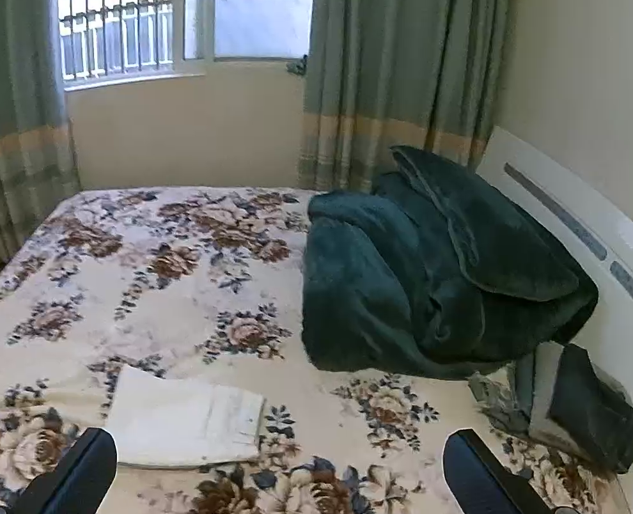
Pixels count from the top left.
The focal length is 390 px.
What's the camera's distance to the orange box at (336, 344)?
I can't answer that: there isn't an orange box in the photo.

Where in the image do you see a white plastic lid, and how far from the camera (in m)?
I can't answer that: there isn't a white plastic lid in the photo.

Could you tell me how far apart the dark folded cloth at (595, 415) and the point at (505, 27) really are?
1.57 meters

